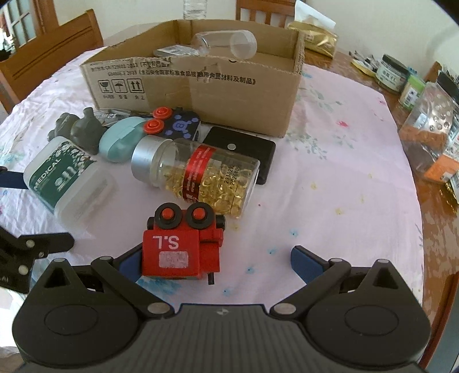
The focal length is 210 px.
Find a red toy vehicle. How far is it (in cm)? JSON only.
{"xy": [182, 241], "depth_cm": 12.0}
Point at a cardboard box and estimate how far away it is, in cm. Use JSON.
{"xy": [251, 95], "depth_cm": 17.2}
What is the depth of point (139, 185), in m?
0.179
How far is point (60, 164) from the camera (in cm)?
13.9
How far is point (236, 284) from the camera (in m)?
0.139
